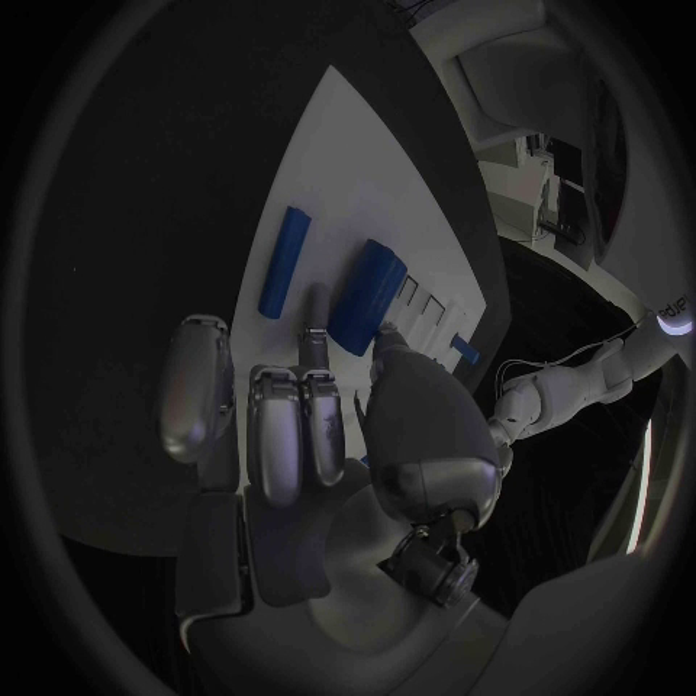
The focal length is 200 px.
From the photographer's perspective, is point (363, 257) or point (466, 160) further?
point (466, 160)

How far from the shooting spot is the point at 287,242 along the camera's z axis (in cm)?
9.4

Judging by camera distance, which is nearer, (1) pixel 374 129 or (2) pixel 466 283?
(1) pixel 374 129

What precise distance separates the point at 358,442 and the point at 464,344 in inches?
7.45

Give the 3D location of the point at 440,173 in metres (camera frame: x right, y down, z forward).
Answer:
(0.089, -0.130, 0.141)

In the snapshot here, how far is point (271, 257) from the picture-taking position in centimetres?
10.6

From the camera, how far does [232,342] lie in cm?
11.4

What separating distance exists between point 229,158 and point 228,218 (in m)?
0.03

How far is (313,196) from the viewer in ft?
0.34

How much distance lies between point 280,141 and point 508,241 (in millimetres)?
1647

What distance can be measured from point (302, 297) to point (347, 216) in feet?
0.17

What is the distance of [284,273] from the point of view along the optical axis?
0.327 feet

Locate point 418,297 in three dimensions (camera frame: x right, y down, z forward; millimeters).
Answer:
(69, -37, 172)

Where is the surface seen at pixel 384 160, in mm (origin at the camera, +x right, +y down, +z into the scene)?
(29, -107, 113)

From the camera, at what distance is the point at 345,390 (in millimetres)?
189

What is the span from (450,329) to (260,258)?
250mm

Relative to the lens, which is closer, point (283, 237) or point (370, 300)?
point (283, 237)

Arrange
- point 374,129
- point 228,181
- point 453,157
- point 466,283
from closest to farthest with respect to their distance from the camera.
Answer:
point 228,181
point 374,129
point 453,157
point 466,283

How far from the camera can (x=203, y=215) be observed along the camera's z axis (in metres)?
0.08

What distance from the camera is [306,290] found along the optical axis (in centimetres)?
12.7

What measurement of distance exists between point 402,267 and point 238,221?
10.2 cm

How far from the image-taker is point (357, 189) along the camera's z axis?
0.11 meters

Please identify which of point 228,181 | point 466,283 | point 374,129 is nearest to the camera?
point 228,181
